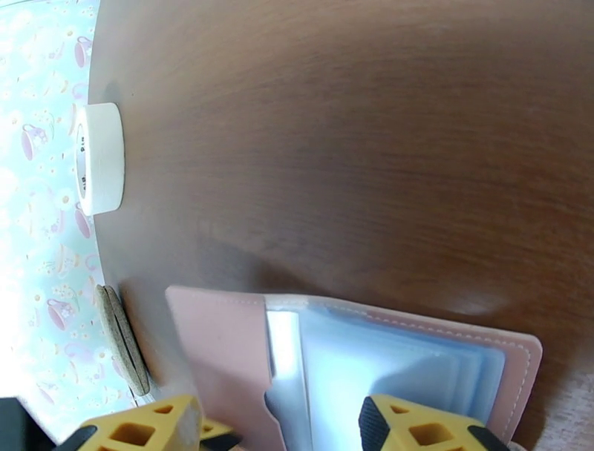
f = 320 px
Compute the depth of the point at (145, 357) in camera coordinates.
In camera coordinates, the point at (145, 357) has a depth of 13.8 in.
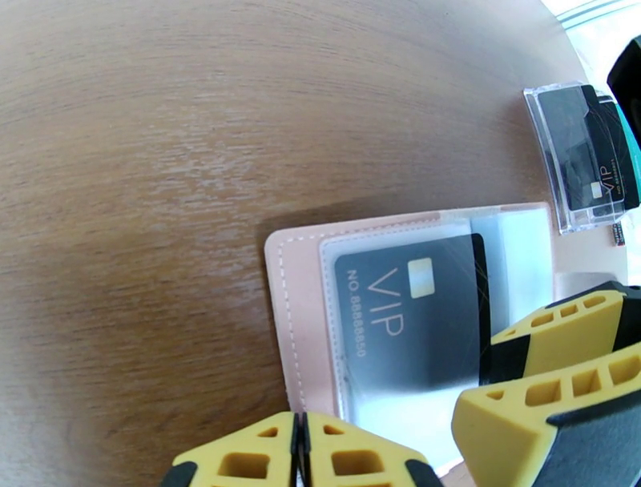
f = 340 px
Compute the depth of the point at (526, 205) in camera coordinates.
In camera coordinates, the point at (526, 205) has a depth of 5.7 in.
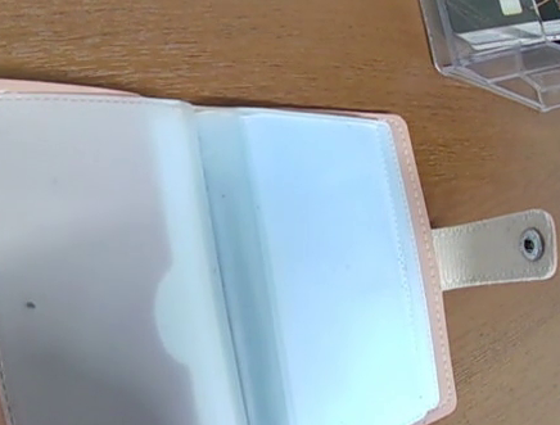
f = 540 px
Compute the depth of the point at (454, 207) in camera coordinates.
In camera coordinates, the point at (454, 207) has a depth of 7.6 in.
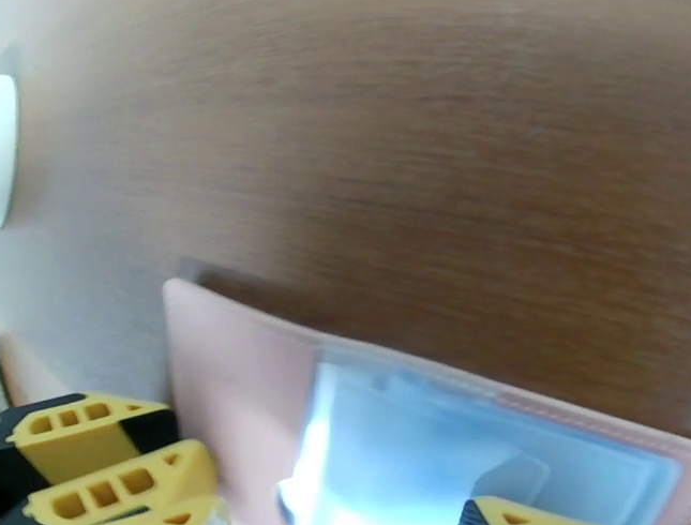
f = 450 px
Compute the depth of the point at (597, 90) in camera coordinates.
In camera coordinates, the point at (597, 90) has a depth of 2.9 in.
